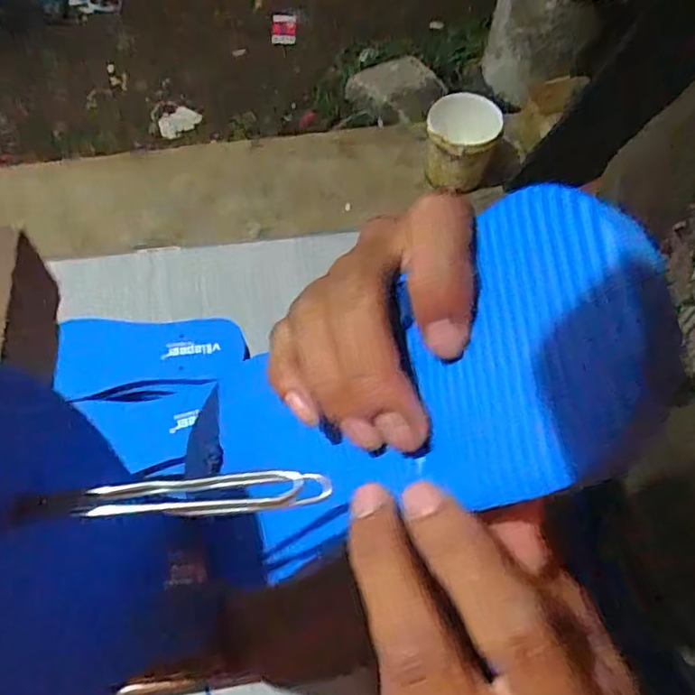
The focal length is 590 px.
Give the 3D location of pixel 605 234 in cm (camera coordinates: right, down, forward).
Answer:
(5.7, -2.5, 13.1)

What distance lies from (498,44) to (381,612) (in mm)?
1358

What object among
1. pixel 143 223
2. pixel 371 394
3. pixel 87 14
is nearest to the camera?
pixel 371 394

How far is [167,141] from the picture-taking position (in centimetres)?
140.1

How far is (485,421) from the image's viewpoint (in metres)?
0.147

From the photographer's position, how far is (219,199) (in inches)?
40.65

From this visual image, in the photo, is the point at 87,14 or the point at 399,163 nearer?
the point at 399,163

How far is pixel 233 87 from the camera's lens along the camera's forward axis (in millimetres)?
1460

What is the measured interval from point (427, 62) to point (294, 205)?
0.610 metres

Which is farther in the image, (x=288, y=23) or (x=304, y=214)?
(x=288, y=23)

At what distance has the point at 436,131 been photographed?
3.175 ft

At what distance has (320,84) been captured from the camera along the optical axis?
4.381 feet

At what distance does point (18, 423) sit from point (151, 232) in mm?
916

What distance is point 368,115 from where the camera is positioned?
130.7cm

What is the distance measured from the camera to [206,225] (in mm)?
1021

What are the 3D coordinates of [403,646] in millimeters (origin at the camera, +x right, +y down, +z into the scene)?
(13, 70, 140)

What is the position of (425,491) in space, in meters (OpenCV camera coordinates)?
(0.020, 0.037, 0.151)

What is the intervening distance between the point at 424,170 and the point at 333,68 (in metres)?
0.443

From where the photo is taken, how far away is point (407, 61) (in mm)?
1386

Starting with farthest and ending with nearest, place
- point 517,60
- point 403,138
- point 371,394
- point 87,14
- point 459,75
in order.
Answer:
point 87,14, point 459,75, point 517,60, point 403,138, point 371,394

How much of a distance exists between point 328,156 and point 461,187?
0.247 meters

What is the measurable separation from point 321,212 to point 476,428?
93.6cm

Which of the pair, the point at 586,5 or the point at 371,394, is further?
the point at 586,5
